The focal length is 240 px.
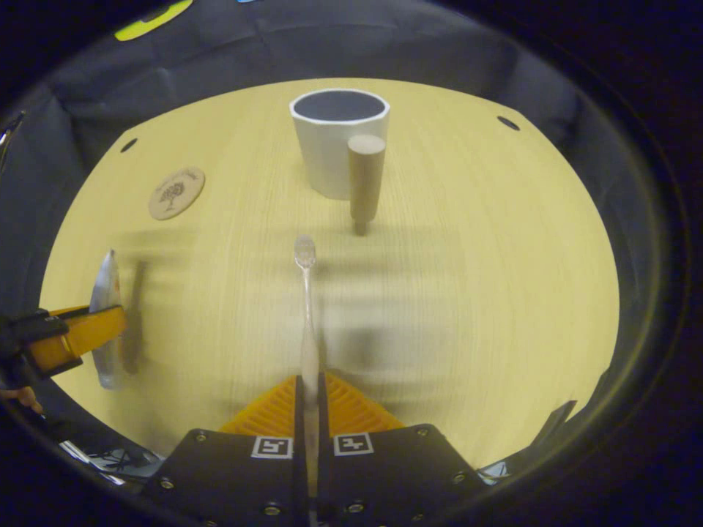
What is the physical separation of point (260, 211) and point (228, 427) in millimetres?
217

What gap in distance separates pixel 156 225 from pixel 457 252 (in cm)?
34.3

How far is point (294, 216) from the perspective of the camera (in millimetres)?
224

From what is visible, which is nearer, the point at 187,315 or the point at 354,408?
the point at 354,408

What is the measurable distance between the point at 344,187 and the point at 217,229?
13.8 centimetres

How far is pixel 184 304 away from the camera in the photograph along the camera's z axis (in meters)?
0.181

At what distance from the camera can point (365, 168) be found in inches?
5.34

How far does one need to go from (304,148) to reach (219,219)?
0.124m

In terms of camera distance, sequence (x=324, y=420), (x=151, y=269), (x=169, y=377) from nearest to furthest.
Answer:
(x=324, y=420)
(x=169, y=377)
(x=151, y=269)

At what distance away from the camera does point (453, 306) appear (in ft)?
0.653

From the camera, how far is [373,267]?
209mm

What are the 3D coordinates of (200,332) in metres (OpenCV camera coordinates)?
(-0.135, 0.072, 0.173)

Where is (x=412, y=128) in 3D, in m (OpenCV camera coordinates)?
(0.102, -0.225, 0.290)

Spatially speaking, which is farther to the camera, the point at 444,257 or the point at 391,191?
the point at 391,191

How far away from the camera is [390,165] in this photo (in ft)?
0.836

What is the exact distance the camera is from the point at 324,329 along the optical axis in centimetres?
18.6

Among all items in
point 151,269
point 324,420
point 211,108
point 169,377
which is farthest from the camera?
point 211,108

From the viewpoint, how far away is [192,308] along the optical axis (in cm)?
18.1

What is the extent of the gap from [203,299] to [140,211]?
0.651 ft

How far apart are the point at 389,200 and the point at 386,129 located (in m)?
0.088

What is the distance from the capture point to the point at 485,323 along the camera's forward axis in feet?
0.637

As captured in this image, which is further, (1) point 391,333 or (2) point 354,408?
(1) point 391,333

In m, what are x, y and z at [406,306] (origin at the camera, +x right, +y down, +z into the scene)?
(0.049, 0.041, 0.197)
